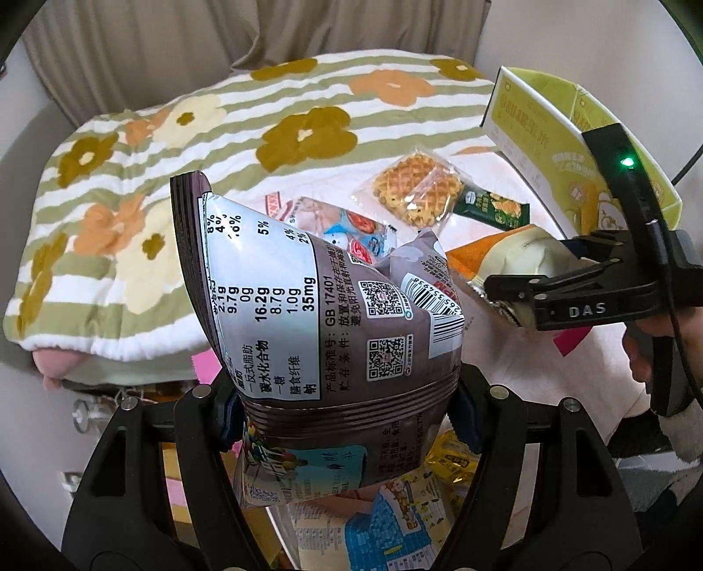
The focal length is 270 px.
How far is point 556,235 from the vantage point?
0.881 feet

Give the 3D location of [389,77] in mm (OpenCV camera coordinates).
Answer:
(138, -690, 785)

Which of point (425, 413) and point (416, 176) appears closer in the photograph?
point (425, 413)

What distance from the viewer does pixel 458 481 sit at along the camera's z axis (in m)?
0.120

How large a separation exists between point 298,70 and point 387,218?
3.019 feet

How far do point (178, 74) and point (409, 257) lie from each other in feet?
4.456

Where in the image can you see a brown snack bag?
(325,308)

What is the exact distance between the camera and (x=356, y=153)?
591mm

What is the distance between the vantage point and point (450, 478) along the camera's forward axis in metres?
0.122

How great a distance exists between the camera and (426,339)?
7.4cm

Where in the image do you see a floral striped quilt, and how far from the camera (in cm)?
[154,185], 55.4 cm

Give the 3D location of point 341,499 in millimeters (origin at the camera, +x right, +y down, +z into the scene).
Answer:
(-7, 176, 152)

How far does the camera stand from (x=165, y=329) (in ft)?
1.242

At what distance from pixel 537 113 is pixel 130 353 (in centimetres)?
75.6

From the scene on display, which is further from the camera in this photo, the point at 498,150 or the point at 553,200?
the point at 498,150

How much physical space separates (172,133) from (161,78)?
0.515 metres

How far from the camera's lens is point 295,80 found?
30.90 inches

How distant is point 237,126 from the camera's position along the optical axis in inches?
25.81

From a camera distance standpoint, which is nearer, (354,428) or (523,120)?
(354,428)
